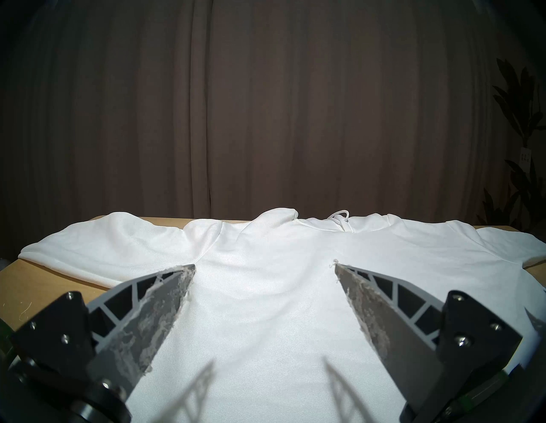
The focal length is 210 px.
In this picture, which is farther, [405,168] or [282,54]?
[405,168]

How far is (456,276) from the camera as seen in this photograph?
0.25m

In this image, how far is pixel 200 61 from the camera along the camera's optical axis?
2.816ft

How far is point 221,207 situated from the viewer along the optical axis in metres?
1.06

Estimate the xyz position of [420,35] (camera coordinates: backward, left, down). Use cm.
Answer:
(-80.9, -76.8, -88.9)

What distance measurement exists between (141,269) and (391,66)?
1.24m

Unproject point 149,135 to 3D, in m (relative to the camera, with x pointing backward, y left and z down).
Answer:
(-0.935, 0.576, -0.361)

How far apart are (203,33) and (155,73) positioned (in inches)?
11.25

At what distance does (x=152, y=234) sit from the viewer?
0.35m

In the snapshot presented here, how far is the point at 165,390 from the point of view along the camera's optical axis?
11.5cm

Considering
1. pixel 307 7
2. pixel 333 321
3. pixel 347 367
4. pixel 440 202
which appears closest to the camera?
pixel 347 367

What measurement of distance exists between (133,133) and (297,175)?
0.83 metres

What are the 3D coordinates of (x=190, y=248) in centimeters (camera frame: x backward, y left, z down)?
(-30.7, 11.9, 5.8)

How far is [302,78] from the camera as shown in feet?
3.01

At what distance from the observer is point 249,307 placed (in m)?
0.20

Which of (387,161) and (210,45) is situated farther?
(387,161)

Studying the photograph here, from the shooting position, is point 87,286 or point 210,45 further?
point 210,45

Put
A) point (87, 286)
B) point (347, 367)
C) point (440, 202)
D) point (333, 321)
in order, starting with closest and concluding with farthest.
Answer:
point (347, 367) < point (333, 321) < point (87, 286) < point (440, 202)

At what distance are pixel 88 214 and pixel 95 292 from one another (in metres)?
1.15

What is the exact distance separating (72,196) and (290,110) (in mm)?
1273

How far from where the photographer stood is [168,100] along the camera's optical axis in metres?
0.90

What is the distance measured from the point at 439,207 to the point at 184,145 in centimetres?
138.7

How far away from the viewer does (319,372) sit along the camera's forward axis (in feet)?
0.46
